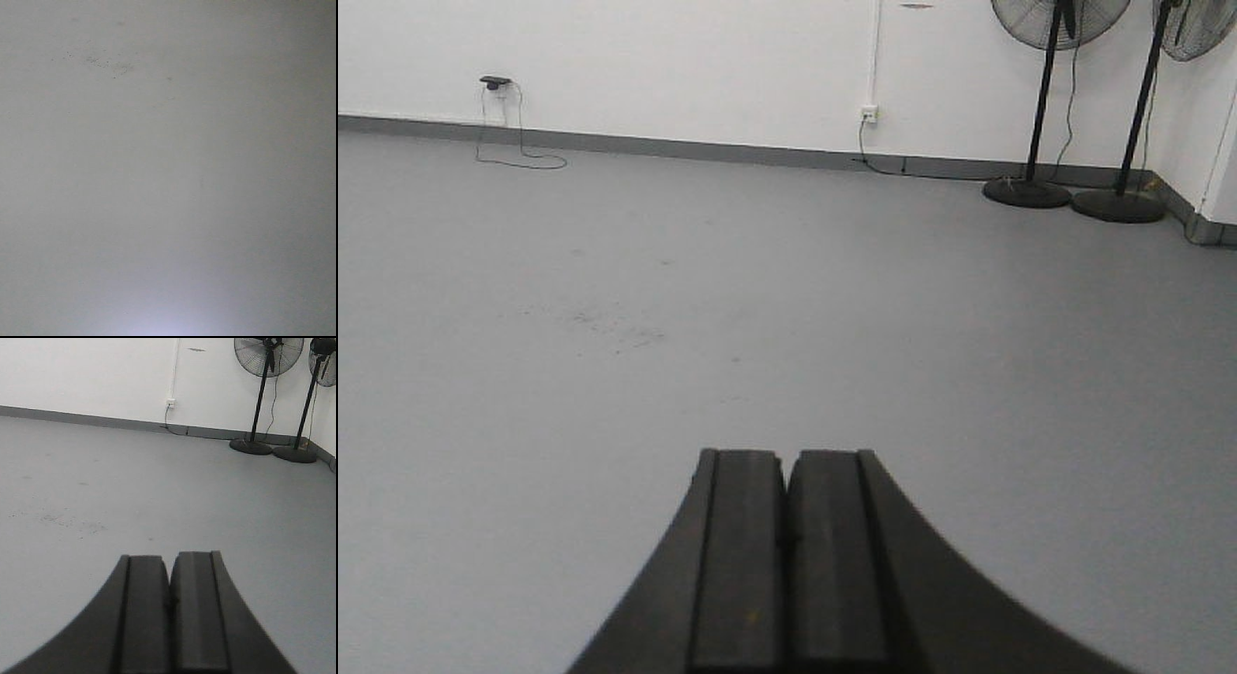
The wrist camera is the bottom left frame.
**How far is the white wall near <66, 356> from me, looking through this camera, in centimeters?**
About 342.8cm from the camera.

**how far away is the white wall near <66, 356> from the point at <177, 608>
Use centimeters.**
About 369.9cm.

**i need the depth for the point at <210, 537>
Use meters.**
Looks like 2.014m.

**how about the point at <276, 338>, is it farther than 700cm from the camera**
nope

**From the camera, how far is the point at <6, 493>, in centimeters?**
About 219.9cm from the camera.

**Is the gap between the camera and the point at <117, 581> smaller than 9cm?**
nope

